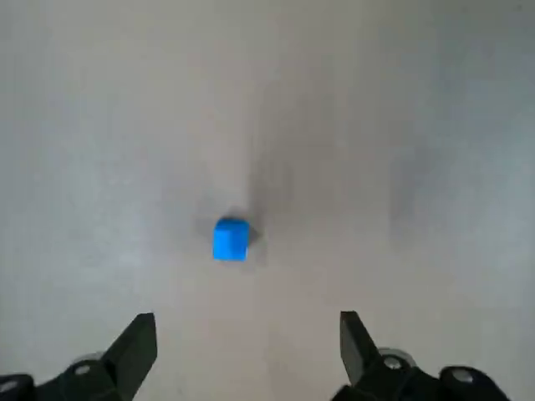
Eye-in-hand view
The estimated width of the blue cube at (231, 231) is 2.1 centimetres.
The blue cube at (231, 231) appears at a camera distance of 19.2 centimetres.
